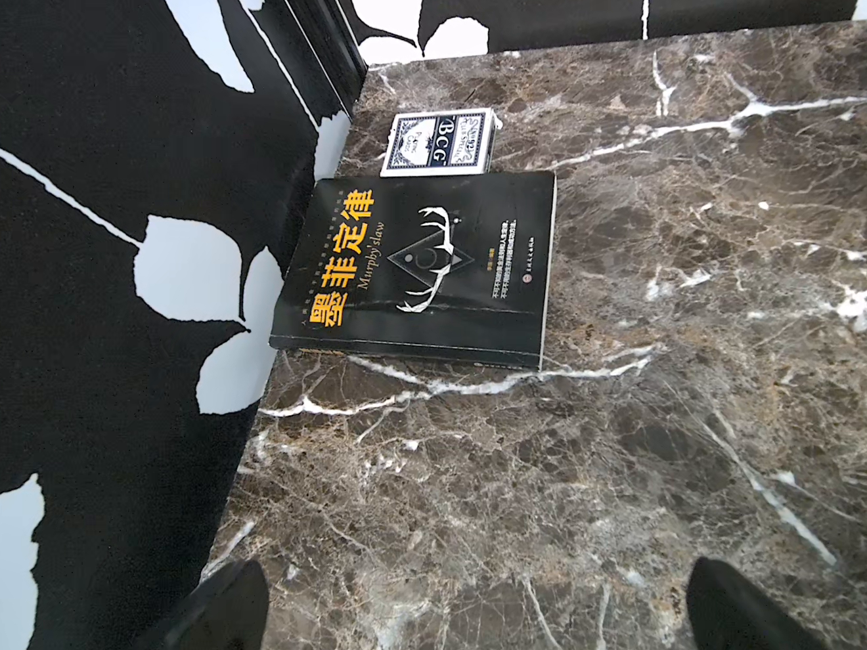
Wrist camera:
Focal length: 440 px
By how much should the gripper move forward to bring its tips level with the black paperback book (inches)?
10.2 in
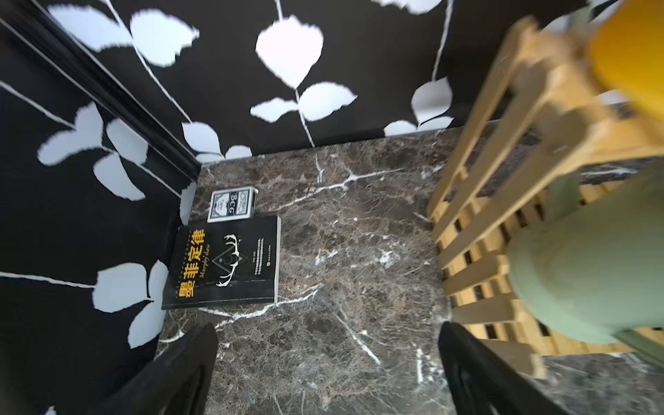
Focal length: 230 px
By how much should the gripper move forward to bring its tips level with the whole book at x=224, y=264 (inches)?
10.4 in
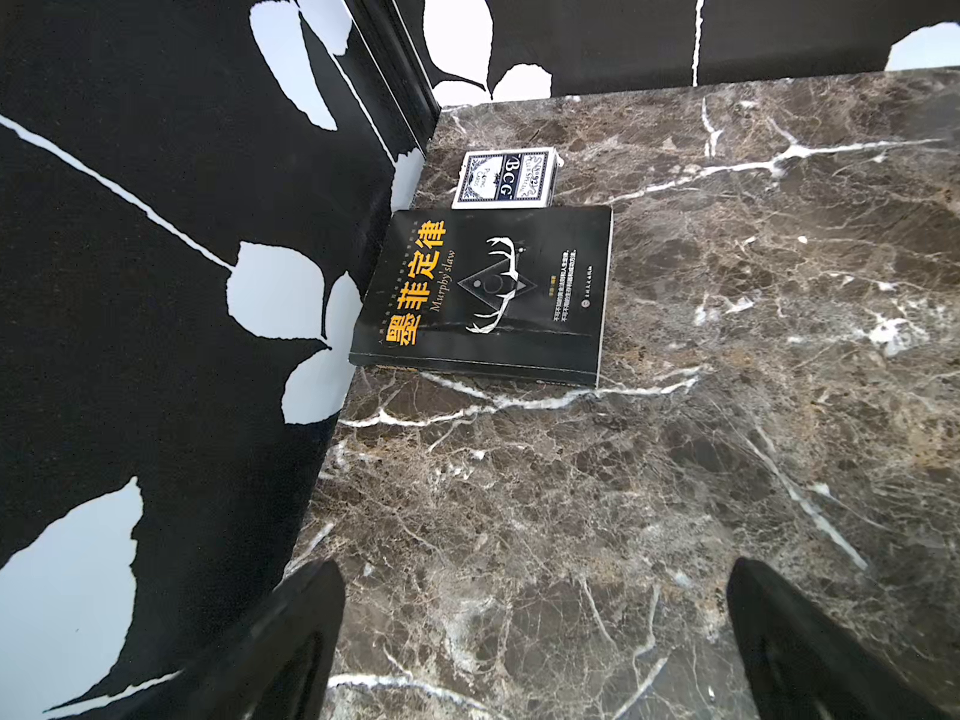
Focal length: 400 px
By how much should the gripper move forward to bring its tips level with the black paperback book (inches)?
9.9 in
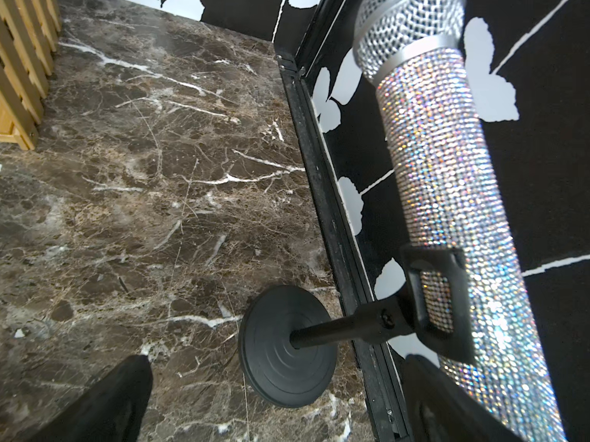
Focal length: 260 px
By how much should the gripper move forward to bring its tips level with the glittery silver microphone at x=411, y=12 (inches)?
3.1 in
